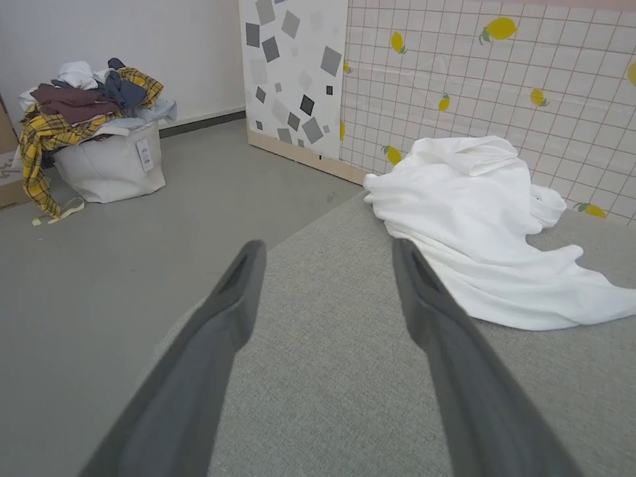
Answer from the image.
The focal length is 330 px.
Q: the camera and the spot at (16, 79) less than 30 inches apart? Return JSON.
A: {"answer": false}
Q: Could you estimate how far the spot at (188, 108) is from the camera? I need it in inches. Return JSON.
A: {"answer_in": 69.1}
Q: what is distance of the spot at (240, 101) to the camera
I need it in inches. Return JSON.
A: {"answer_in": 77.4}
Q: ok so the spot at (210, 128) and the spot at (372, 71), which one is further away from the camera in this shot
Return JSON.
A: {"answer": "spot at (210, 128)"}
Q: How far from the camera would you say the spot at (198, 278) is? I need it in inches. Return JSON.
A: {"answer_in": 34.5}
